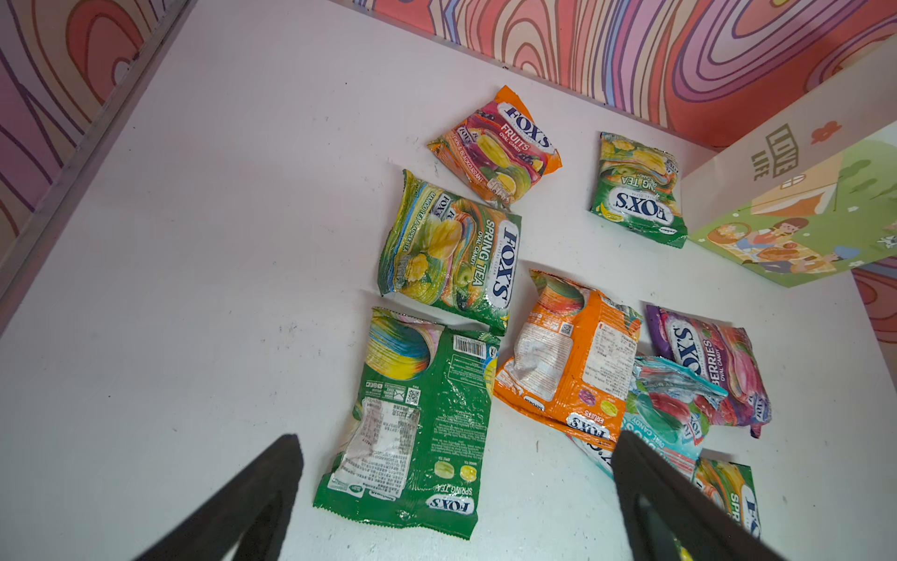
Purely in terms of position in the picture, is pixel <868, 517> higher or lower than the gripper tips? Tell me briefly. In the picture, pixel <868, 517> appears lower than the gripper tips.
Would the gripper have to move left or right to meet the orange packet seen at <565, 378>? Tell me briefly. I'd say right.
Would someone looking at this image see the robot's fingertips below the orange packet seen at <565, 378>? Yes.
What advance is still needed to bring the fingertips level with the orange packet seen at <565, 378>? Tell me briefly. Approximately 6.6in.
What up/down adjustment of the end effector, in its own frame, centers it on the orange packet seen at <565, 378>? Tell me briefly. The gripper should go 5.3in down.
